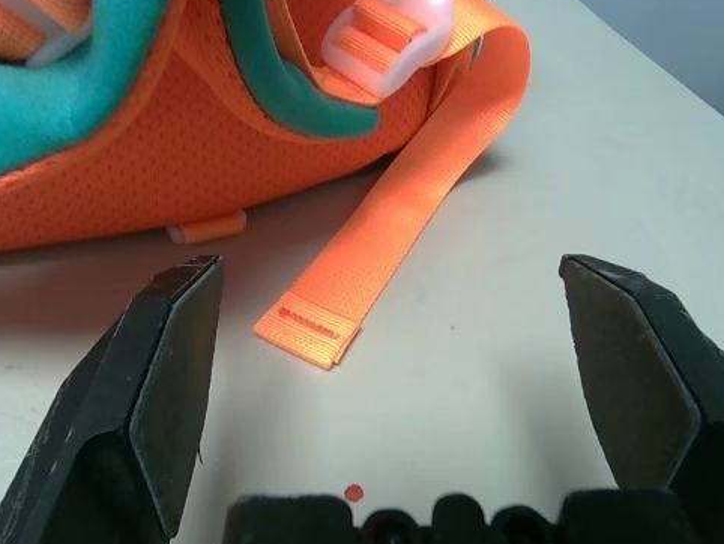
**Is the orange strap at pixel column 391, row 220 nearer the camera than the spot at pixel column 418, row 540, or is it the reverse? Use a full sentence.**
Of the spot at pixel column 418, row 540 and the orange strap at pixel column 391, row 220, the one nearer the lens is the spot at pixel column 418, row 540.

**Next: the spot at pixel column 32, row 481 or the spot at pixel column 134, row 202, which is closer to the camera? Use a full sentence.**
The spot at pixel column 32, row 481 and the spot at pixel column 134, row 202 differ in depth, and the closer of them is the spot at pixel column 32, row 481.

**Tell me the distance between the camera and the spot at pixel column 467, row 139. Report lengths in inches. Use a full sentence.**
Measured from the camera, the spot at pixel column 467, row 139 is 9.3 inches away.

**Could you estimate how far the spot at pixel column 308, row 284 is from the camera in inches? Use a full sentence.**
The spot at pixel column 308, row 284 sits 7.2 inches from the camera.

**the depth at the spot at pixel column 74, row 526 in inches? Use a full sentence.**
The spot at pixel column 74, row 526 lies at roughly 2.8 inches from the camera.

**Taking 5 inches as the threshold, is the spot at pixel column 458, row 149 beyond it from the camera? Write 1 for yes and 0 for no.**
1

